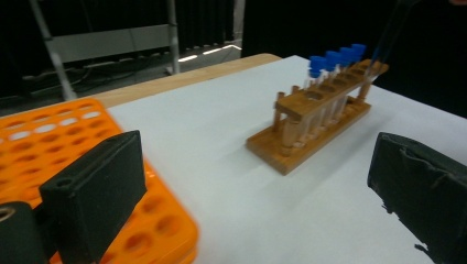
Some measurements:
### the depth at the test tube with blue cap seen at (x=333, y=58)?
The camera is 26.4 centimetres from the test tube with blue cap seen at (x=333, y=58).

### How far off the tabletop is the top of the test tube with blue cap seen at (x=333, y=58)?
It reaches 12.5 centimetres.

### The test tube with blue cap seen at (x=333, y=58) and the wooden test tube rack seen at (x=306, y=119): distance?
8.0 centimetres or so.

